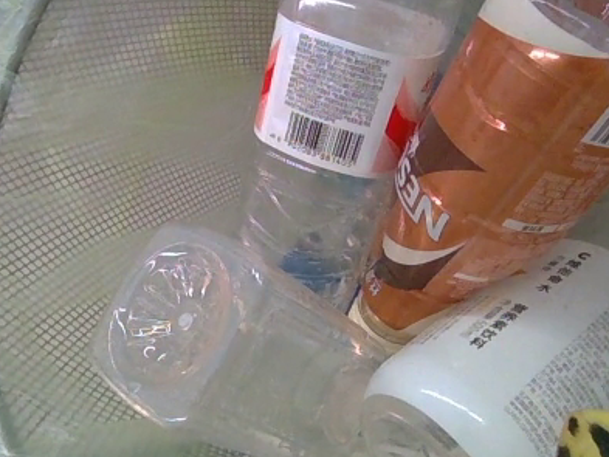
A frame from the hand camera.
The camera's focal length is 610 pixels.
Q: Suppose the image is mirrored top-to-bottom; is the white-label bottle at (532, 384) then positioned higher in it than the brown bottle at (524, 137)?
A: Yes.
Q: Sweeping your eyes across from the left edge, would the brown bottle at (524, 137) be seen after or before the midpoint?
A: After.
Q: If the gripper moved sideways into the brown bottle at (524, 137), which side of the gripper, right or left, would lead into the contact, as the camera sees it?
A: Right.
